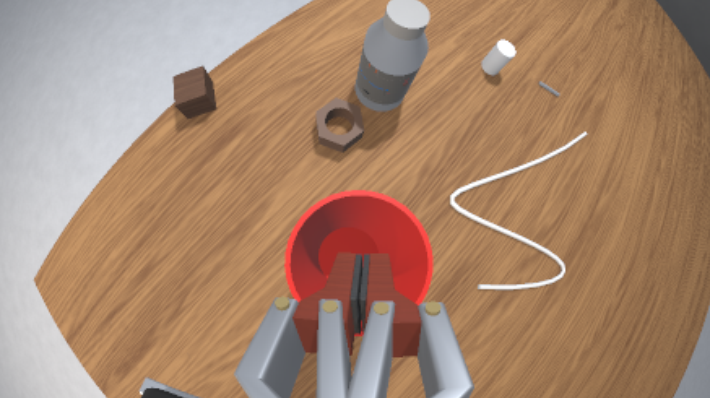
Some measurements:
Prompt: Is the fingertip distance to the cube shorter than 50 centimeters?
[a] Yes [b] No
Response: [a]

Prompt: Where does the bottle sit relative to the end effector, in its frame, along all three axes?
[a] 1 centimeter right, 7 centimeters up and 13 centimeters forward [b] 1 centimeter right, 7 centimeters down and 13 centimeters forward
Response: [a]

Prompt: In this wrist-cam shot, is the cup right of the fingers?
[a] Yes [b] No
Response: [b]

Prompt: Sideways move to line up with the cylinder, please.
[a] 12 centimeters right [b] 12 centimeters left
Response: [a]

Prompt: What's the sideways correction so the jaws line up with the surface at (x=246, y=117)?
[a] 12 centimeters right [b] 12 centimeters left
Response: [b]

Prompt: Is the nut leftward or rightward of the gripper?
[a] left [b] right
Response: [a]

